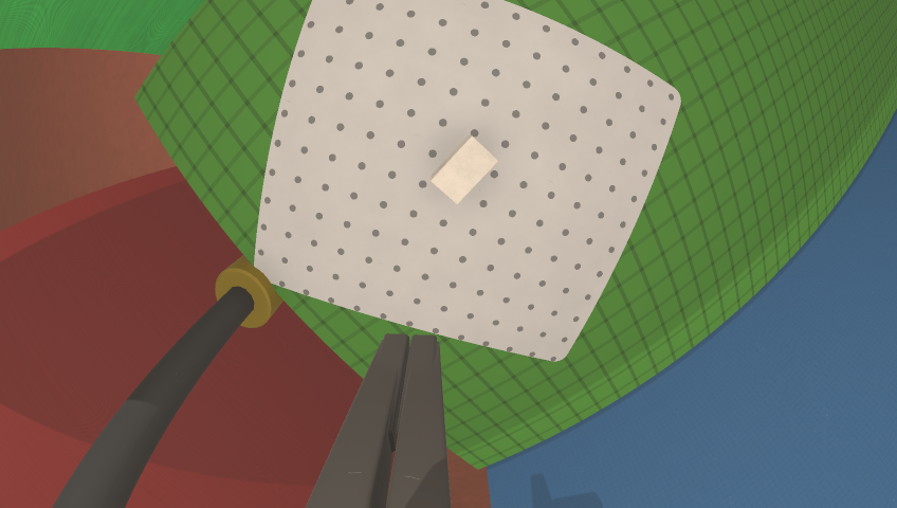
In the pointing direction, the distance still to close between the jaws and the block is 248mm.
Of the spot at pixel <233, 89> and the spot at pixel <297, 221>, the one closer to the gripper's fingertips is the spot at pixel <297, 221>.
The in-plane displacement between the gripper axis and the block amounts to 23mm to the right and 14mm up.
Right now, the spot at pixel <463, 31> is 328mm from the gripper tips.
